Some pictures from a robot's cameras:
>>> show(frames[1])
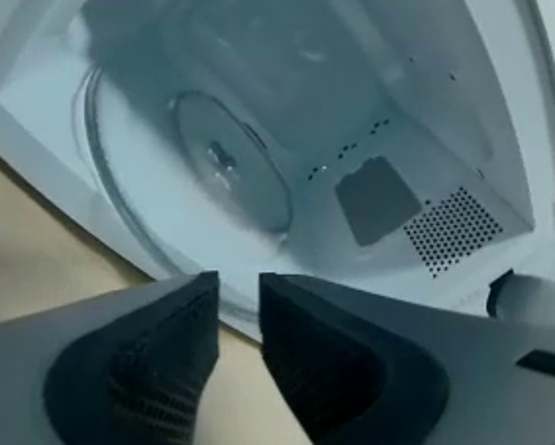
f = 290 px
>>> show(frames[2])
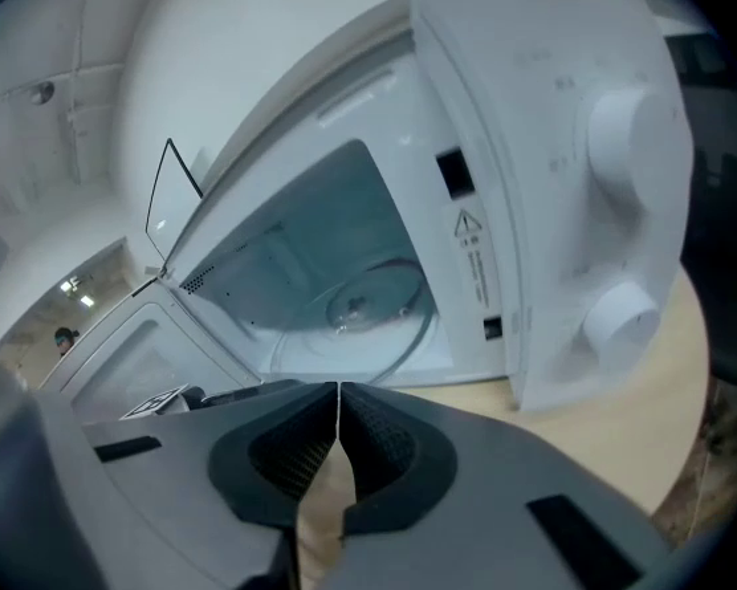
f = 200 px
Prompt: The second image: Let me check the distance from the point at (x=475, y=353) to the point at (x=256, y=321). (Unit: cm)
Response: 32.2 cm.

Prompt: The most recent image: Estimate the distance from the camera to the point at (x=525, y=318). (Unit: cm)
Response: 8.8 cm.

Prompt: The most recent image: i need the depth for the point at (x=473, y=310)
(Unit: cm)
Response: 12.4 cm.

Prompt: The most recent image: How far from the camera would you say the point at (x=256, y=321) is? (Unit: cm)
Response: 31.1 cm.

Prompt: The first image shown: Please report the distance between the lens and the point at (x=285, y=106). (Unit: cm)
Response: 36.9 cm.

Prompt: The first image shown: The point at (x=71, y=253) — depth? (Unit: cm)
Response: 15.1 cm.

